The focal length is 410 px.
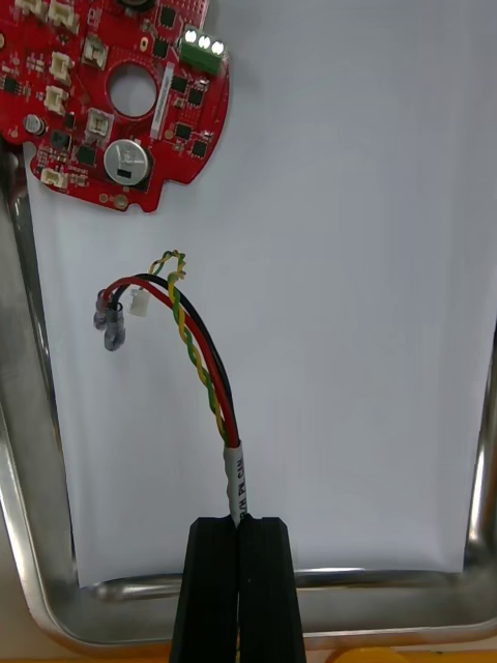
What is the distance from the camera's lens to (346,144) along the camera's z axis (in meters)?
0.169

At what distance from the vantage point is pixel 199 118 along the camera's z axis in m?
0.163

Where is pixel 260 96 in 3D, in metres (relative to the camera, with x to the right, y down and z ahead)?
(0.008, -0.095, 0.164)

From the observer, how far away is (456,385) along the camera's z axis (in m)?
0.198

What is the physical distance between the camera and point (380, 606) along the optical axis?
0.212 m

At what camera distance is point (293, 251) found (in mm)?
180

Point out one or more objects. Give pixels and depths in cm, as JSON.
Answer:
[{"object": "board", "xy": [124, 105], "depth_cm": 16.0}]

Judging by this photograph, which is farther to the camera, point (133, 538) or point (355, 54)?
point (133, 538)

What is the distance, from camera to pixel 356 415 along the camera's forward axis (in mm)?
202

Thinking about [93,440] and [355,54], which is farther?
[93,440]

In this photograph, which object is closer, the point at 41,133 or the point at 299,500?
the point at 41,133

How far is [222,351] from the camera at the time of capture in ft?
0.631

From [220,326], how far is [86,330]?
0.062m

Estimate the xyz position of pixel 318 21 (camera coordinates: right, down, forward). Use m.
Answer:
(0.031, -0.120, 0.157)

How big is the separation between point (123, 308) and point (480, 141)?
169 millimetres

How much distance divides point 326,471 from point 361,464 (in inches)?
0.72

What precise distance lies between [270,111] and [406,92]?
5.5cm

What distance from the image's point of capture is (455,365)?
0.195 m
